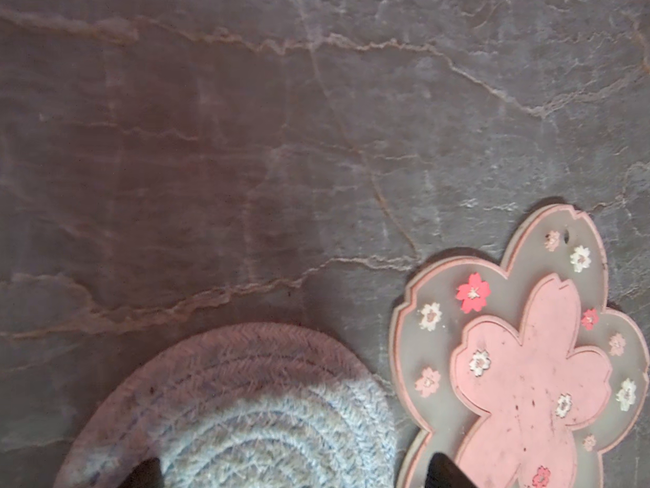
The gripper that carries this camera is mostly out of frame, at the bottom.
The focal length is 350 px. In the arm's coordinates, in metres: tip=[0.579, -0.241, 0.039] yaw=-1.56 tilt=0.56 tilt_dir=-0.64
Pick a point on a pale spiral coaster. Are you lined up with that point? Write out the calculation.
Pale spiral coaster: pixel (258, 408)
Going straight down, the gripper lands at: (278, 448)
Offset right in the picture ≈ -0.006 m
Offset up in the picture ≈ 0.012 m
Picture right, in the arm's axes = (cos(yaw), sin(yaw)) = (cos(-1.56), sin(-1.56)) = (0.011, -1.000)
Picture up, in the arm's axes = (-sin(yaw), cos(yaw)) = (1.000, 0.011)
Move = offset right × picture right + offset up × picture up = -0.006 × (0.011, -1.000) + 0.012 × (1.000, 0.011) = (0.012, 0.006) m
Goal = tip + move = (0.579, -0.241) + (0.012, 0.006) = (0.591, -0.235) m
Distance to move = √(0.012² + 0.006²) = 0.013 m
Lined up (within 0.02 m)? 0.013 < 0.02, so yes
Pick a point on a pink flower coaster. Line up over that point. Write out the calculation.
Pink flower coaster: pixel (520, 377)
Going straight down, the gripper lands at: (278, 448)
Offset right in the picture ≈ 0.108 m
Offset up in the picture ≈ 0.008 m
Picture right, in the arm's axes = (cos(yaw), sin(yaw)) = (cos(-1.56), sin(-1.56)) = (0.011, -1.000)
Picture up, in the arm's axes = (-sin(yaw), cos(yaw)) = (1.000, 0.011)
Move = offset right × picture right + offset up × picture up = 0.108 × (0.011, -1.000) + 0.008 × (1.000, 0.011) = (0.009, -0.108) m
Goal = tip + move = (0.579, -0.241) + (0.009, -0.108) = (0.588, -0.349) m
Distance to move = √(0.009² + (-0.108)²) = 0.108 m
Lined up already (within 0.02 m)? 0.108 ≥ 0.02, so no
